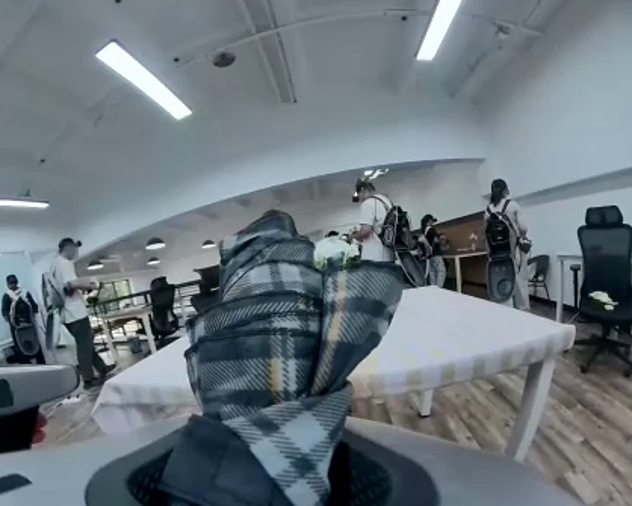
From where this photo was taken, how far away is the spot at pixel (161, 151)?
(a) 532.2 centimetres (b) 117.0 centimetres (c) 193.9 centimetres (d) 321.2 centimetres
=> d
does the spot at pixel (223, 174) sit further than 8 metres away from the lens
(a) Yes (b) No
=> b
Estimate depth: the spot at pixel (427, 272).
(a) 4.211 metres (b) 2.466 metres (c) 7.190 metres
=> a
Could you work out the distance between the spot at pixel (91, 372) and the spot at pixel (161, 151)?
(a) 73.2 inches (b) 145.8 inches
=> b
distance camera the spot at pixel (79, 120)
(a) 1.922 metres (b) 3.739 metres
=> a
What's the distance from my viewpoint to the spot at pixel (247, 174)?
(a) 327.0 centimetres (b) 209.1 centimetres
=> a
